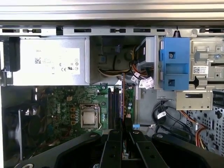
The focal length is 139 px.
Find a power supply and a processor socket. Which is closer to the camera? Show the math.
Power supply: at (52, 61), depth ≈ 22.7 cm
Processor socket: at (89, 117), depth ≈ 37.3 cm
Compare the depths: 22.7 < 37.3
Answer: power supply
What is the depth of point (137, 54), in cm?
30.9
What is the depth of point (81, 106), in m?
0.370
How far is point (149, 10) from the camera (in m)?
0.205
